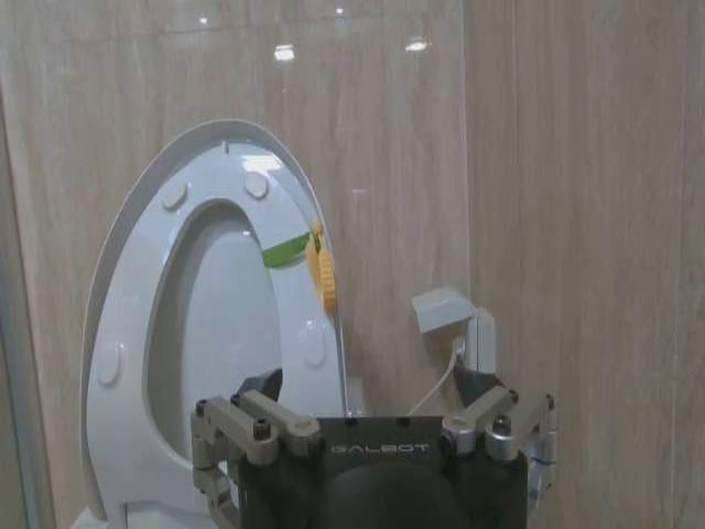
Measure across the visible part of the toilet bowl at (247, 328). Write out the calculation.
Actual size ≈ 37.9 cm
Endpoints: (86, 320), (341, 333)
Size in pixels = √((341 - 86)² + (333 - 320)²) = 255 px
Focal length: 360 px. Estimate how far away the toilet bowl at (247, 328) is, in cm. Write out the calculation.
Distance from the camera = focal length × actual size / size in pixels = 360 × 37.9 / 255 = 53.5 cm
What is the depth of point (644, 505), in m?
0.346
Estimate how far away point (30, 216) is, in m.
0.837
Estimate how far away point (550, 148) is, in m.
0.492
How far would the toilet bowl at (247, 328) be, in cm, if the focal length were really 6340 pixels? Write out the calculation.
Distance from the camera = focal length × actual size / size in pixels = 6340 × 37.9 / 255 = 942.3 cm
